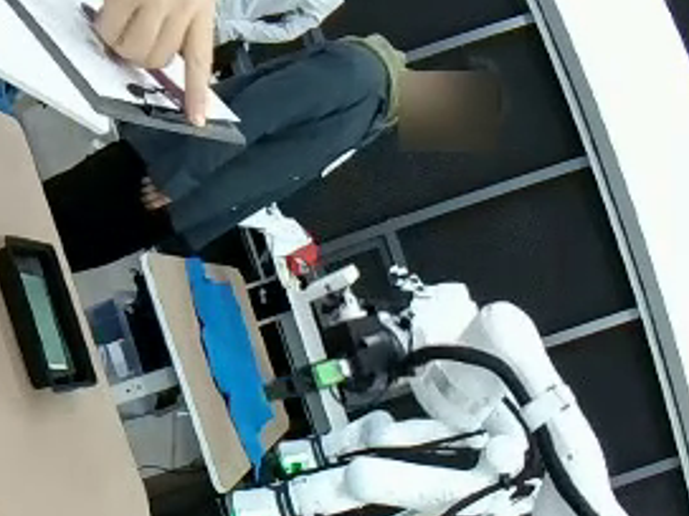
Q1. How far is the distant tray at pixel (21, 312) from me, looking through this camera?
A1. About 1.0 metres

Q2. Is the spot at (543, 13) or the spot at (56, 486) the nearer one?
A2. The spot at (56, 486)

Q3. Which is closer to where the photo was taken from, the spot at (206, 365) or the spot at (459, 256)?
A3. The spot at (206, 365)

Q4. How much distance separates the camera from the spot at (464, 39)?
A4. About 5.0 metres

